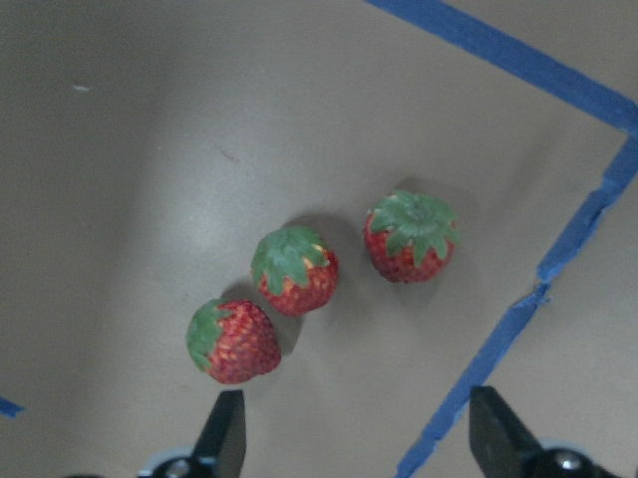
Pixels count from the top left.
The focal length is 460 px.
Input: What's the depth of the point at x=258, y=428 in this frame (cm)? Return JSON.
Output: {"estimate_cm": 21.1}
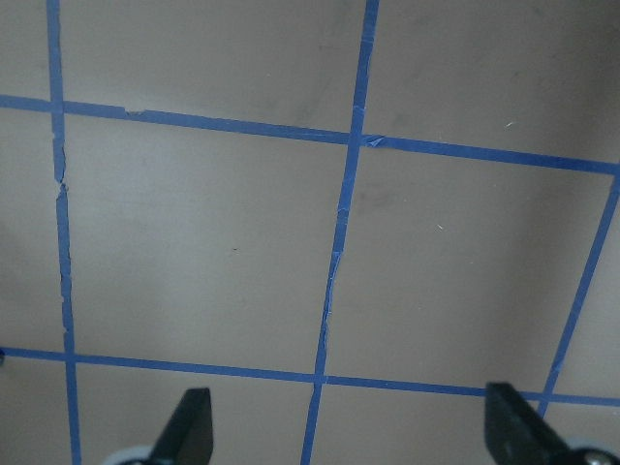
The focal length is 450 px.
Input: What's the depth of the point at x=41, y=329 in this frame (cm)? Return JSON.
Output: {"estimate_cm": 42.3}
